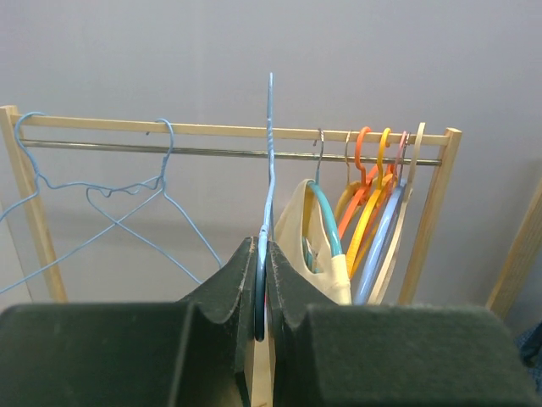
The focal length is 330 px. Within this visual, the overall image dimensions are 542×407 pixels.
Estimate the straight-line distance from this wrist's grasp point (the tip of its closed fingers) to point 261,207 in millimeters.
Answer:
517

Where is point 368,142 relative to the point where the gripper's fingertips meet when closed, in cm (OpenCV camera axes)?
(15.4, -11.1, 33.5)

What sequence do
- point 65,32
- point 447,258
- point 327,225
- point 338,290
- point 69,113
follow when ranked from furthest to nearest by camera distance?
1. point 447,258
2. point 69,113
3. point 65,32
4. point 327,225
5. point 338,290

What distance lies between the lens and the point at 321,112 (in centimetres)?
59.0

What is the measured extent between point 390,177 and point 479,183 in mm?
295

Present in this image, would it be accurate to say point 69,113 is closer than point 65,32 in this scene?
No

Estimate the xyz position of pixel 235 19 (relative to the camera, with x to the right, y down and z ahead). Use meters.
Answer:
(-0.047, -0.296, 0.524)

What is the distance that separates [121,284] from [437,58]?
758 millimetres

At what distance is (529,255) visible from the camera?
2.180 ft

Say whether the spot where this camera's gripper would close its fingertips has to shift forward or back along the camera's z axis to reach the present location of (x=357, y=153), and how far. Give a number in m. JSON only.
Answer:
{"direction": "forward", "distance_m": 0.293}

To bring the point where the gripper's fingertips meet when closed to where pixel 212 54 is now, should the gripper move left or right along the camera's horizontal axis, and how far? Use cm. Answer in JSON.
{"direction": "left", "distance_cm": 8.5}

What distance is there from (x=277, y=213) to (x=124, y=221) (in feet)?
1.01

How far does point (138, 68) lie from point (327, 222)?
41.4cm

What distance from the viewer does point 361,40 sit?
54.0 cm

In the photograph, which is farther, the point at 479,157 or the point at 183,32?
the point at 479,157

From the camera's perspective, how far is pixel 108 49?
53.8 cm

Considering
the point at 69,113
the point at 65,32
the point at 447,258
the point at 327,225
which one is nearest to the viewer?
the point at 327,225

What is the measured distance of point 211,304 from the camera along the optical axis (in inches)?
3.04

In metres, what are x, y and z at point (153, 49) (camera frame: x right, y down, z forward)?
(-0.181, -0.257, 0.540)

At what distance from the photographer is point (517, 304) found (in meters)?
0.74

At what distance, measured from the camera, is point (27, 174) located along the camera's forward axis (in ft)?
1.49

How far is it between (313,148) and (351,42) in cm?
18.2

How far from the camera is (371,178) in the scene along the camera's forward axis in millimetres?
493

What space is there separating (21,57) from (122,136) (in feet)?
0.71

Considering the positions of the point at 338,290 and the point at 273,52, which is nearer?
the point at 338,290

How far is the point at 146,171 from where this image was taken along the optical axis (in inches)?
24.67

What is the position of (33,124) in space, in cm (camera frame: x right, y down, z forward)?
(-30.3, -10.8, 43.1)
